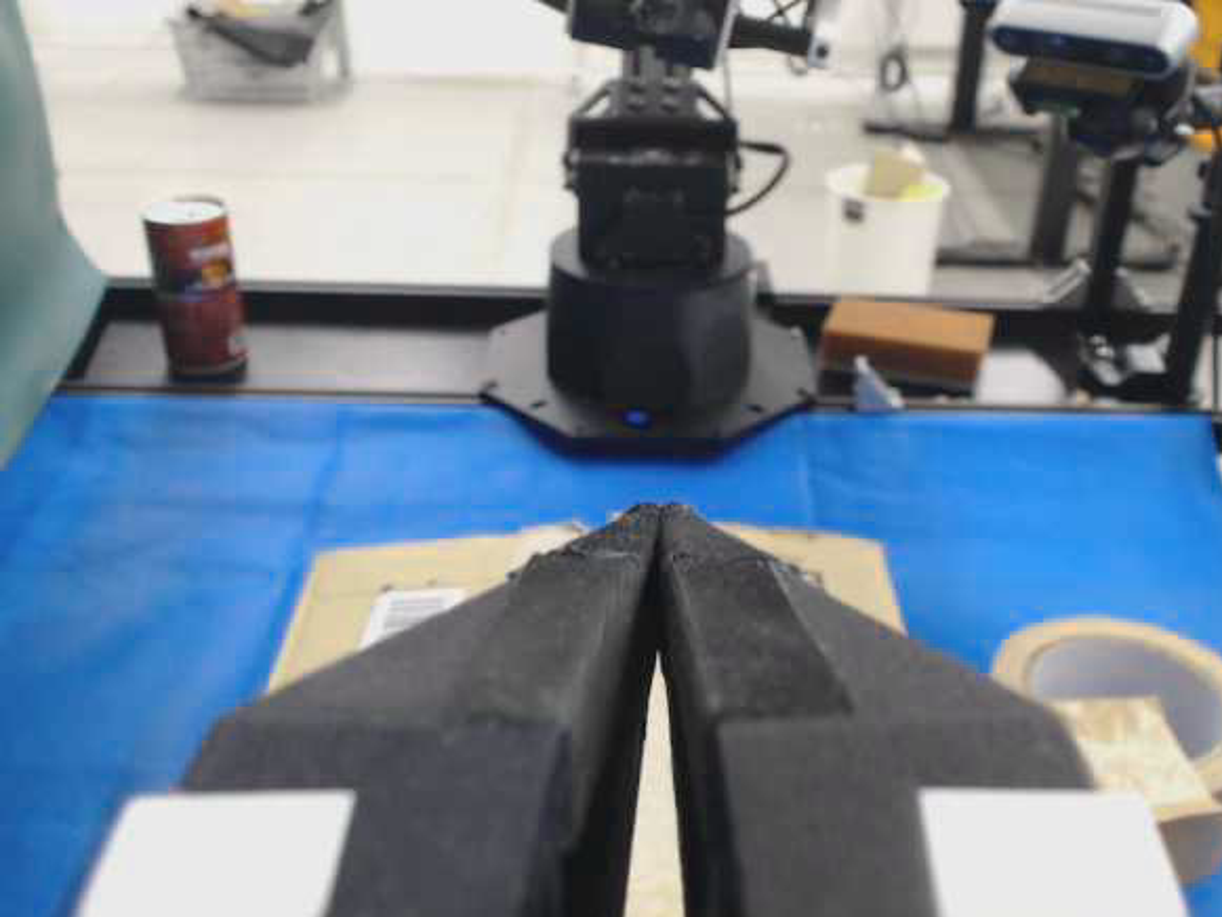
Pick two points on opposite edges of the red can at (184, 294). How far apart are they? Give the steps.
True size ≈ 4.9 cm
Edges: (156, 299), (237, 287)
Size in pixels = √((237 − 156)² + (299 − 287)²) = 82 px
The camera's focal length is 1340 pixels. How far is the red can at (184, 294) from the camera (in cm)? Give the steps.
Distance = focal length × true size / size in pixels = 1340 × 4.9 / 82 = 80.1 cm
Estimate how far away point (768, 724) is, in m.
0.07
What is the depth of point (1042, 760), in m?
0.07
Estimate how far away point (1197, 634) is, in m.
0.60
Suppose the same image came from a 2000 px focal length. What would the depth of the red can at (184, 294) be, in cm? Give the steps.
Distance = focal length × true size / size in pixels = 2000 × 4.9 / 82 = 119.5 cm
